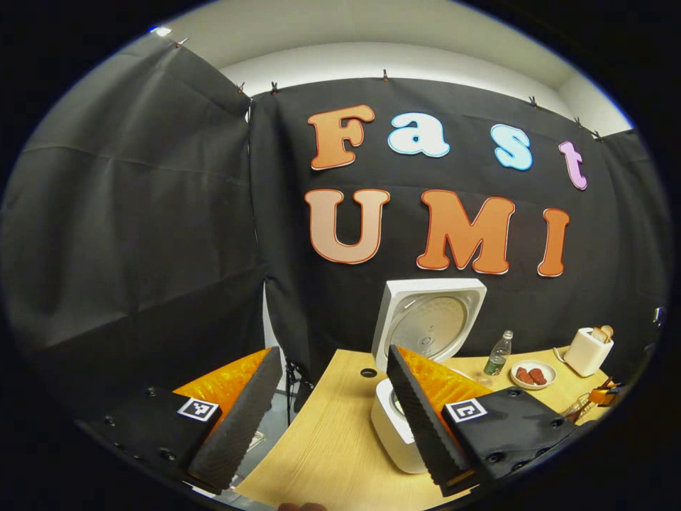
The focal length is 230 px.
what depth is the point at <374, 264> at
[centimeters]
82.1 centimetres
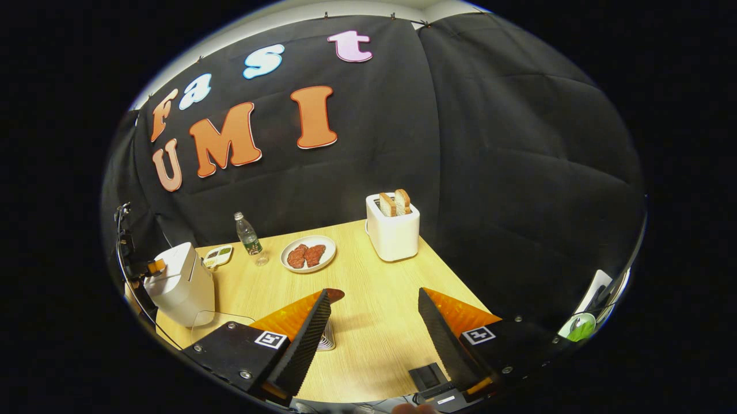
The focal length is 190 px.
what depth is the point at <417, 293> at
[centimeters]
37.4 centimetres
